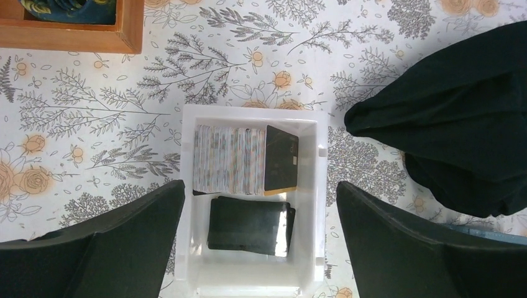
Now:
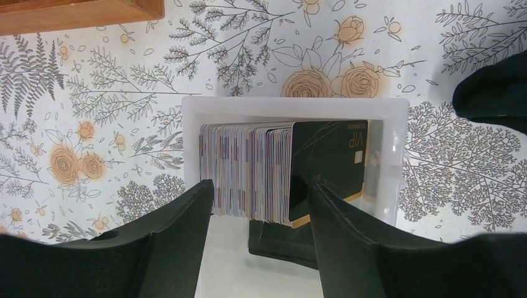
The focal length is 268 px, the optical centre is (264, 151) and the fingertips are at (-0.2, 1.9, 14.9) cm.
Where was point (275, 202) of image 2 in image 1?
[252, 178]
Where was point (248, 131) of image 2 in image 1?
[233, 129]
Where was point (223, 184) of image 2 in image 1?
[212, 167]
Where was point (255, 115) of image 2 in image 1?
[235, 120]
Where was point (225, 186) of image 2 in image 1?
[214, 168]
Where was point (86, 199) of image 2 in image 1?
[17, 218]
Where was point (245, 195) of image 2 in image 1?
[229, 174]
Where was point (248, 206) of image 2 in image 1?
[231, 182]
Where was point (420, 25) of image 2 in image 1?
[322, 81]
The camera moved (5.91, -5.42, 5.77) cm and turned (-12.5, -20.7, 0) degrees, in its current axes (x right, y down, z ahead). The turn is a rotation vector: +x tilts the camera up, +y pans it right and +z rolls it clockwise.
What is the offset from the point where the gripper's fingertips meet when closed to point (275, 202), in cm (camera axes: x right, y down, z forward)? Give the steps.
Same point in image 1: (252, 178)
Lens distortion: small
Without the rotation = (252, 178) rotated by (12.5, 20.7, 0) degrees = (352, 119)
Disparity in y = 119 − 202 = -83 px
Pixels from centre = 119 − 151 = -32 px
Depth = (focal length × move down − pixels from centre × move ahead) ÷ disparity = (268 × (-5.42) − (-32) × 5.77) ÷ (-83) = (-1452.56 − (-184.64)) ÷ (-83) = -1267.92 ÷ (-83) = 15.3 cm
Right of the camera = (x − centre x) × depth ÷ focal length = (275 − 264) × 15.3 ÷ 268 = 0.6 cm
Down from the camera = (y − centre y) × depth ÷ focal length = (202 − 151) × 15.3 ÷ 268 = 2.9 cm
Offset = (right, down, depth) − fingertips = (0.6, 2.9, 15.3) − (-0.2, 1.9, 14.9) = (0.8, 1.0, 0.4) cm
Between the fingers? yes
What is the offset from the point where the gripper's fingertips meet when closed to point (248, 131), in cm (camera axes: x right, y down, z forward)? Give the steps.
Same point in image 1: (233, 129)
Lens distortion: small
Without the rotation = (233, 129) rotated by (12.5, 20.7, 0) degrees = (333, 66)
Disparity in x = 333 − 248 = 85 px
Pixels from centre = 333 − 264 = 69 px
Depth = (focal length × move right − pixels from centre × move ahead) ÷ disparity = (268 × 5.91 − 69 × 5.77) ÷ 85 = (1583.88 − 398.13) ÷ 85 = 1185.75 ÷ 85 = 13.9 cm
Right of the camera = (x − centre x) × depth ÷ focal length = (248 − 264) × 13.9 ÷ 268 = -0.8 cm
Down from the camera = (y − centre y) × depth ÷ focal length = (131 − 151) × 13.9 ÷ 268 = -1.0 cm
Offset = (right, down, depth) − fingertips = (-0.8, -1.0, 13.9) − (-0.2, 1.9, 14.9) = (-0.6, -2.9, -1.0) cm
Between the fingers? no
